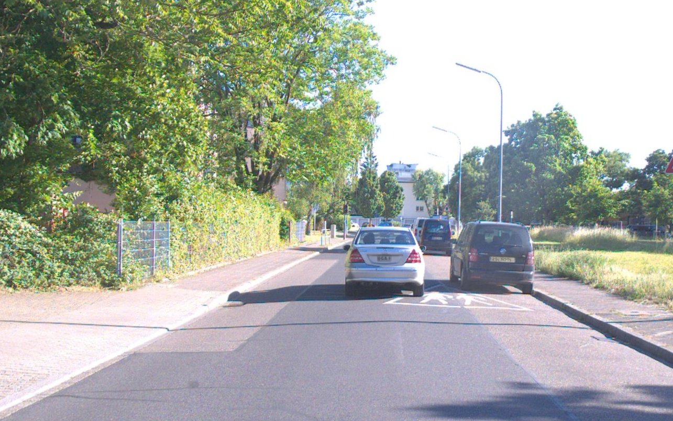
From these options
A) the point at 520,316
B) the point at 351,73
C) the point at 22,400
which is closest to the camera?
the point at 22,400

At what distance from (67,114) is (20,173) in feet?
6.59

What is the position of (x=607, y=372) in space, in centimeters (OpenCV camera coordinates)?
(301, 171, 920)

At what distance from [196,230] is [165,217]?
219 centimetres

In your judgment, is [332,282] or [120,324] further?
[332,282]

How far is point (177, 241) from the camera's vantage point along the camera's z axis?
2218 cm

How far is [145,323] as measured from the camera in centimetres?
1363

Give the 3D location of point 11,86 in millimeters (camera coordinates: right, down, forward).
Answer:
(-5779, -2107, 15441)

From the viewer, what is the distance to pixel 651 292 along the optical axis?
58.5ft

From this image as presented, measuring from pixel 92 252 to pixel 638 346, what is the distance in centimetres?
1082

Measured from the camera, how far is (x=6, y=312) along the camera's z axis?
14005 mm

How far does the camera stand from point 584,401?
763 cm

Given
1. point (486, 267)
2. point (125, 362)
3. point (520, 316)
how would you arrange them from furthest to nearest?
point (486, 267) > point (520, 316) > point (125, 362)

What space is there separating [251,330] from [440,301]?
5.38 meters

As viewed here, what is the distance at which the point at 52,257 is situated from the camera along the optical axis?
16881mm

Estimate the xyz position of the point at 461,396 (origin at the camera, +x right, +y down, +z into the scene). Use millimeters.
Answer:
(1148, 1622, 7671)

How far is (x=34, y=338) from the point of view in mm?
11502

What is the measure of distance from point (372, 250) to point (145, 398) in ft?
30.7

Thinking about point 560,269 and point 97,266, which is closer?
point 97,266

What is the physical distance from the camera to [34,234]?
16.5 meters

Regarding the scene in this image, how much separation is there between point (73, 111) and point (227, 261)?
14.1 metres

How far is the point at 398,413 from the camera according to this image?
690 centimetres

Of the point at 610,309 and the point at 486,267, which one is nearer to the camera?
the point at 610,309
